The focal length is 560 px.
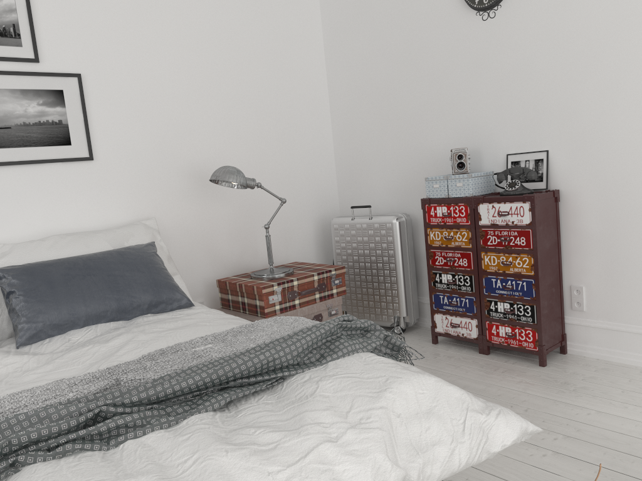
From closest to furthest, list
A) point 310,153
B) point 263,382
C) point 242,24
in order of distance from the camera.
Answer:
point 263,382
point 242,24
point 310,153

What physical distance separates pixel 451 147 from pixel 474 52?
59 cm

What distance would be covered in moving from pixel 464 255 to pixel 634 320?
3.06 ft

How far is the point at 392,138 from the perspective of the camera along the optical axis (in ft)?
12.9

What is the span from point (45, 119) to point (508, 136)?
2607mm

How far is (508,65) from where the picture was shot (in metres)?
3.19

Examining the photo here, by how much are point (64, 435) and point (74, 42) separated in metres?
2.48

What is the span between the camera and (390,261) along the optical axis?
148 inches

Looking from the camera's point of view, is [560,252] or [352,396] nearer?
[352,396]

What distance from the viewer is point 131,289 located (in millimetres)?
2681

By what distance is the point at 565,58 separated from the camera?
2.94 meters

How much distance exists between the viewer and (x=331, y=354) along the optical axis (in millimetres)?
1830

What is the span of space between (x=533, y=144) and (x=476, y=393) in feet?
4.68

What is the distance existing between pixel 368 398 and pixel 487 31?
2.52 metres

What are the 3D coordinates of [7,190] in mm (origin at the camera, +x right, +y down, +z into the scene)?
(-1651, -266, 2925)

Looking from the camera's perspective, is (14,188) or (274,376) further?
(14,188)

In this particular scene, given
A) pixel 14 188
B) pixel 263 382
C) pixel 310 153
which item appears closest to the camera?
pixel 263 382

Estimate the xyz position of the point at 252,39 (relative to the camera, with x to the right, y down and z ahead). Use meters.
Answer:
(-0.48, -1.40, 3.88)

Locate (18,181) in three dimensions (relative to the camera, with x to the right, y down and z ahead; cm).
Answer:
(-161, -31, 296)

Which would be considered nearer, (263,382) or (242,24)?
(263,382)

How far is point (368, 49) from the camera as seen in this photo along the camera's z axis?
3.97m

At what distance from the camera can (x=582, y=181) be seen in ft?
9.75

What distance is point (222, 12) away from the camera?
373 cm
